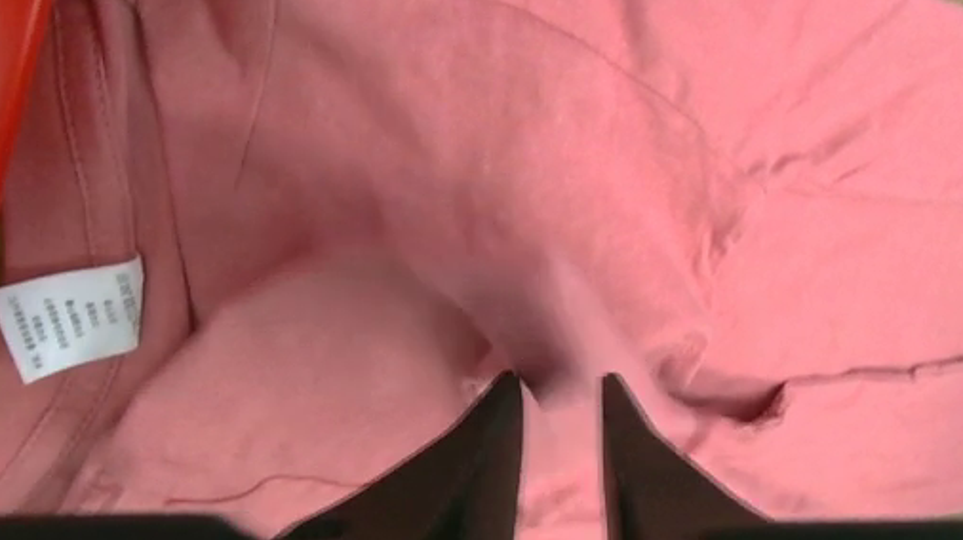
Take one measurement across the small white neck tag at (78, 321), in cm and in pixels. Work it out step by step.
Real span ~ 2.6 cm
Opposite edges: (62, 272), (91, 362)
Span in the image = sqrt((91 - 62)**2 + (362 - 272)**2) = 95 px
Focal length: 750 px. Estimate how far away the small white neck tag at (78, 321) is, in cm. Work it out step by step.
Distance = focal length * real span / span in the image = 750 * 2.6 / 95 = 20.5 cm
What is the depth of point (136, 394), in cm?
20.7
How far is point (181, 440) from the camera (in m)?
0.215
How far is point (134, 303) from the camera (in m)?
0.202
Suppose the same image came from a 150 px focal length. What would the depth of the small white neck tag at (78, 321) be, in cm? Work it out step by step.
Distance = focal length * real span / span in the image = 150 * 2.6 / 95 = 4.1 cm
